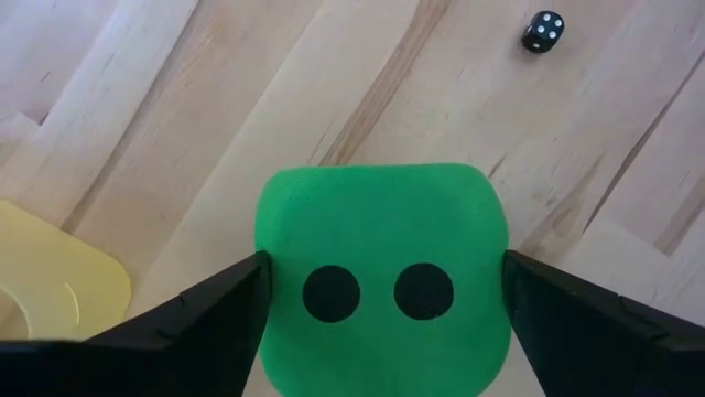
Measure the point at (x=179, y=192) to the point at (x=207, y=52), straight line. [meters] Answer in a sentence.

My estimate is 0.073 meters.

Does the point at (x=6, y=125) appear closer to the camera than the point at (x=648, y=323) in this picture?

no

What's nearer the camera in this picture, the point at (x=271, y=371) or the point at (x=42, y=210)? Tell me briefly.

Should be the point at (x=271, y=371).

Straight-line distance, the point at (x=648, y=323) to the point at (x=271, y=371)? [meters] Tell me briefly.

Close to 0.093 meters.

Where along the depth axis is the point at (x=179, y=192), counting from the camera? [meters] Tell me briefly.

About 0.182 meters.

Let me know the depth of the point at (x=207, y=52). [meters] Tell me briefly.

About 0.180 meters from the camera.

For this image, determine the depth of the point at (x=50, y=195). [meters] Tell me briefly.

0.183 meters, roughly.

